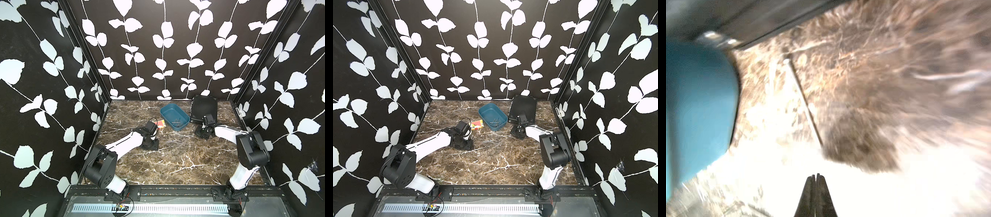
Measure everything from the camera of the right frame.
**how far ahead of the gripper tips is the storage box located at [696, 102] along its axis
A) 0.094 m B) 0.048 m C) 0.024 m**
C) 0.024 m

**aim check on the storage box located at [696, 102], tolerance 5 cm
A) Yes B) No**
B) No

